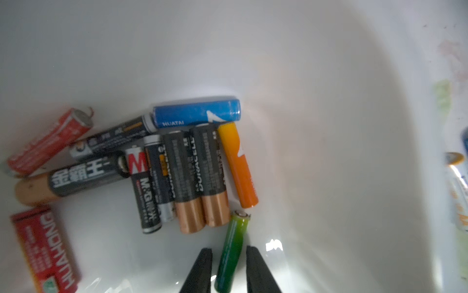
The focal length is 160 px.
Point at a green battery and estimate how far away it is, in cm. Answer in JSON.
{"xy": [235, 234], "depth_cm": 9.0}
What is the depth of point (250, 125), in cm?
8.8
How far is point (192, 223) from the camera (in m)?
0.08
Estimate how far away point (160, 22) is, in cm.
8.0
